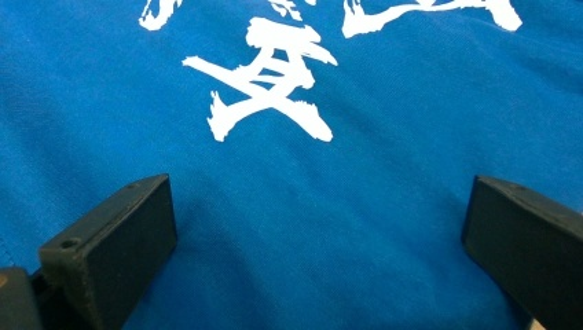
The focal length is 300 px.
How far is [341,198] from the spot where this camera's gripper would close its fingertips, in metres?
0.017

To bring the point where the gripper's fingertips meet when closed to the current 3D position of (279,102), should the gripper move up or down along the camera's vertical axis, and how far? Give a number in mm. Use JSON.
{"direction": "up", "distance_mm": 32}

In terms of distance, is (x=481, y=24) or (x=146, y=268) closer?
(x=146, y=268)

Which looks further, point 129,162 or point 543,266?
point 129,162

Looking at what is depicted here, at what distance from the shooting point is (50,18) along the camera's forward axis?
14.3 centimetres

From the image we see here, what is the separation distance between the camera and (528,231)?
7.0 centimetres

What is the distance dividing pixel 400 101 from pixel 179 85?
85 mm

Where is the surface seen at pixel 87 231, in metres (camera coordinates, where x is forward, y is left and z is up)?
(0.062, 0.043, -0.014)

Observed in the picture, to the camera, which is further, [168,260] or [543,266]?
[168,260]

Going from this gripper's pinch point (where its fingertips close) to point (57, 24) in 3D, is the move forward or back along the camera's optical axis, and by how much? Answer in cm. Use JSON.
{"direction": "forward", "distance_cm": 3.0}

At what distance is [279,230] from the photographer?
94 millimetres

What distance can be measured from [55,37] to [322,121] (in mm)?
132

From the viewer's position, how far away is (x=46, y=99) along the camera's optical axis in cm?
11.4

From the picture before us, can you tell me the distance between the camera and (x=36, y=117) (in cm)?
11.1

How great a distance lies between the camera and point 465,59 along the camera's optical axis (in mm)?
110

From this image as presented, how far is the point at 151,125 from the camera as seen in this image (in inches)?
4.32

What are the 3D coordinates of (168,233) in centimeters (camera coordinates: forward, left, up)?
(8.6, 3.5, -1.9)

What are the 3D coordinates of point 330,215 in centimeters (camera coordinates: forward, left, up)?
(9.6, -1.3, -1.6)

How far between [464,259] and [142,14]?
0.158m

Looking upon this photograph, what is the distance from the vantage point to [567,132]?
9.6 cm

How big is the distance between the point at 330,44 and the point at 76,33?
113 mm

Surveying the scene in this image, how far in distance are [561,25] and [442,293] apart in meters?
0.108

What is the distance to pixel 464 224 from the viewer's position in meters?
0.091

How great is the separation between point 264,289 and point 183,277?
0.026 metres

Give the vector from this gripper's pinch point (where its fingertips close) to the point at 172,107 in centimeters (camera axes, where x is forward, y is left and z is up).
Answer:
(0.1, 5.4, 3.0)
